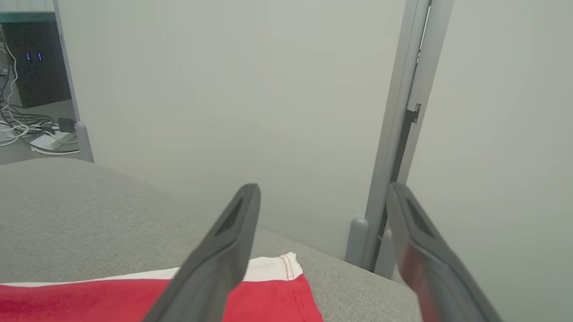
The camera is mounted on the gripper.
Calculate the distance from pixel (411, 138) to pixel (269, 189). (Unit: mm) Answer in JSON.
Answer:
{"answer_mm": 360}
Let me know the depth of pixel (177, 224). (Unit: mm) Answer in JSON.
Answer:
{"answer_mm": 409}
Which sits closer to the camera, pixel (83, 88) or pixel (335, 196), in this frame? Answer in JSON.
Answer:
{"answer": "pixel (335, 196)"}
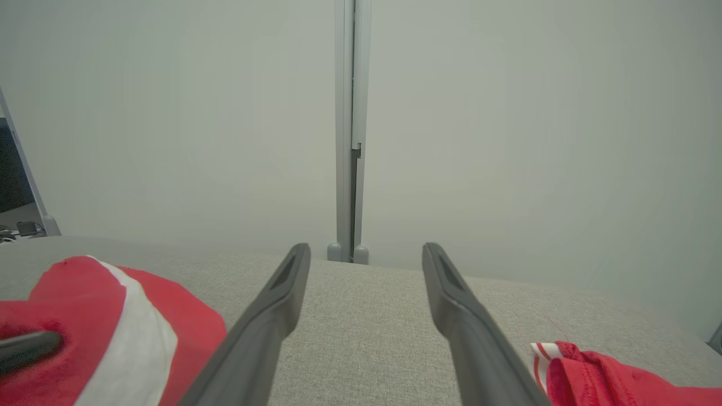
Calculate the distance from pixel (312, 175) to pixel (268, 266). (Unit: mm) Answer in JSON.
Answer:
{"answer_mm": 345}
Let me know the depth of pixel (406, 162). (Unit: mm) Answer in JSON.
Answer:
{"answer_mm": 641}
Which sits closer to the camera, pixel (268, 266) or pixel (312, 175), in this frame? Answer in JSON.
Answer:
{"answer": "pixel (268, 266)"}
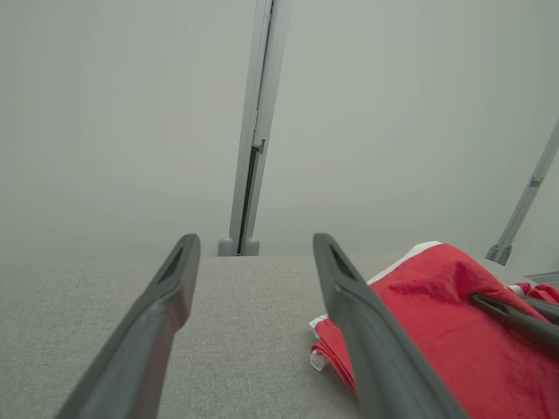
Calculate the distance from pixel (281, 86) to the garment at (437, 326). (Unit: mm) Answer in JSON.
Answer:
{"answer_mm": 576}
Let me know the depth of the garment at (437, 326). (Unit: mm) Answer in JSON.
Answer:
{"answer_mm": 241}
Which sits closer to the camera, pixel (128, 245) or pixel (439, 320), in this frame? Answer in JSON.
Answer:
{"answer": "pixel (439, 320)"}
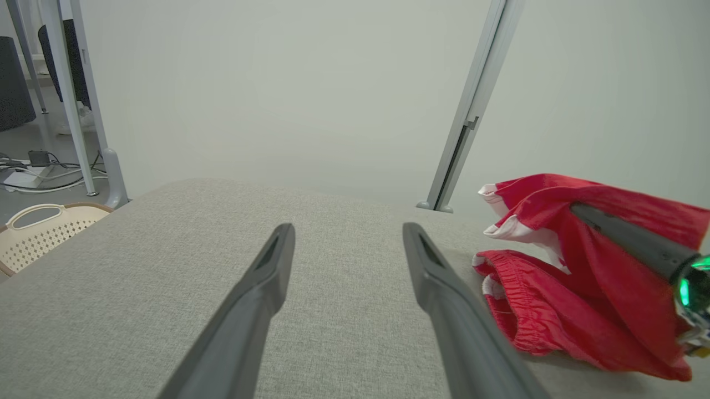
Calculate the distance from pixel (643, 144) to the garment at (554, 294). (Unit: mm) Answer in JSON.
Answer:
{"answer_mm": 816}
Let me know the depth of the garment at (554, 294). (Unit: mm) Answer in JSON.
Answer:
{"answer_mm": 235}
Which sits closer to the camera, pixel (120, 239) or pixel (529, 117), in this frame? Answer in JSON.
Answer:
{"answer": "pixel (120, 239)"}
